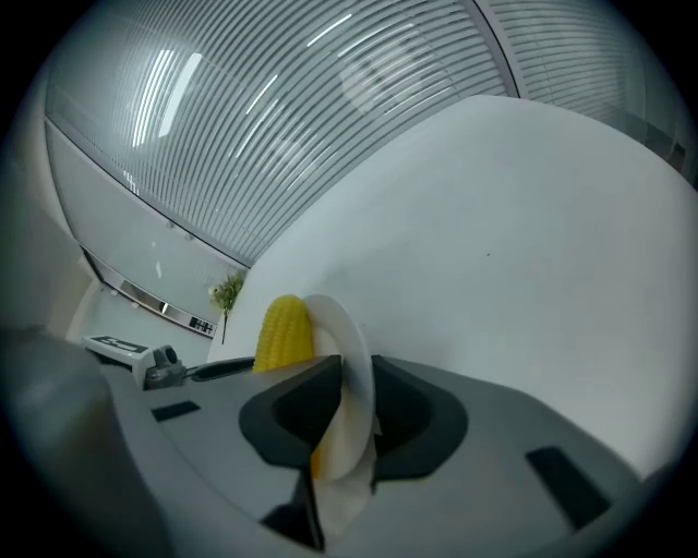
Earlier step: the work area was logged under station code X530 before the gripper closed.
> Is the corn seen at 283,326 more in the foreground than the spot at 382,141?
yes
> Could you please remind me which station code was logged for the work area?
Station code X530
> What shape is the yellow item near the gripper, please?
It is elongated with a rounded end.
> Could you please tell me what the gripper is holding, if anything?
The gripper is holding a thin, white, rounded object that looks like a plate or dish.
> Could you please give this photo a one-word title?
Gripping
